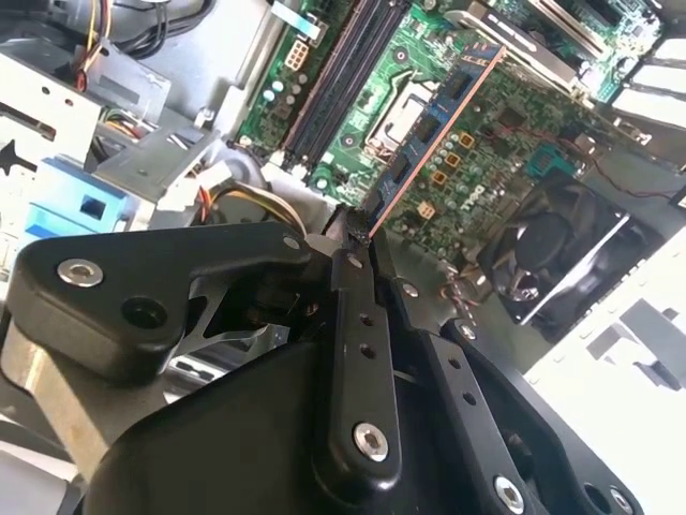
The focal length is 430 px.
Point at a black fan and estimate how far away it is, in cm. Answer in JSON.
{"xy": [568, 244], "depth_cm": 26.5}
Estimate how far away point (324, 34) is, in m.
0.303
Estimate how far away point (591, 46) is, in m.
0.310
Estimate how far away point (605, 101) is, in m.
0.340
